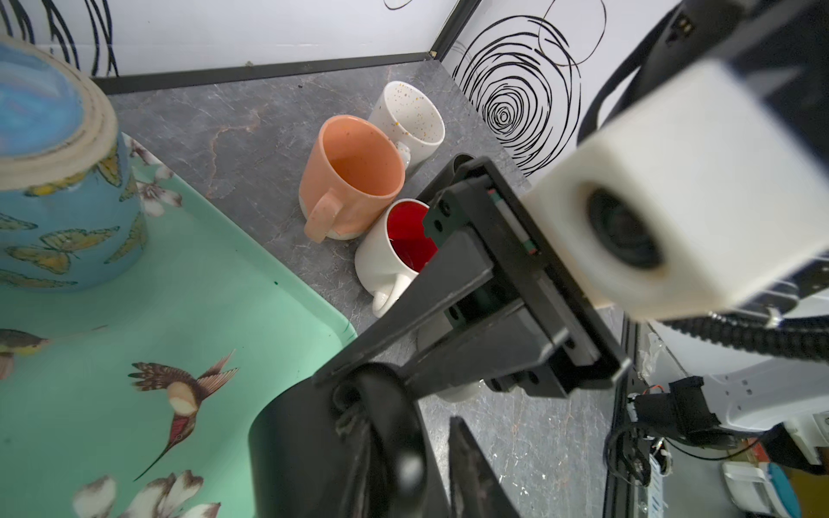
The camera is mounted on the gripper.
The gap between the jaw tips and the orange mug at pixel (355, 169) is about 29 cm.
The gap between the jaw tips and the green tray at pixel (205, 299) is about 22 cm.
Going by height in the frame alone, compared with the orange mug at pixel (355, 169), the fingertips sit lower.
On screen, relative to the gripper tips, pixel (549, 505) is lower.
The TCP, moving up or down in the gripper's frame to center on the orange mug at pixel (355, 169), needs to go 3 cm up.
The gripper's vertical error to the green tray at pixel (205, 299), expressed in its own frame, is 4 cm down.
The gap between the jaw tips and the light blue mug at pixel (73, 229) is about 20 cm.
